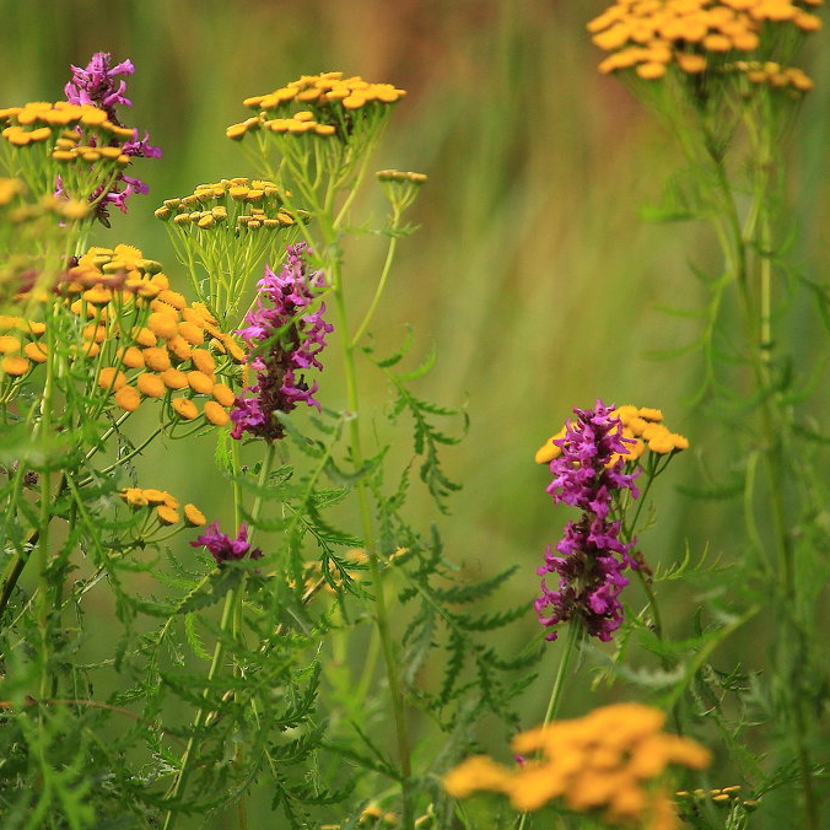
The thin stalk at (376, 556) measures 0.4 cm across.
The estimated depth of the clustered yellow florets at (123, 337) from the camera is 58.2 cm.
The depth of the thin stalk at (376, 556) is 54.9 cm.
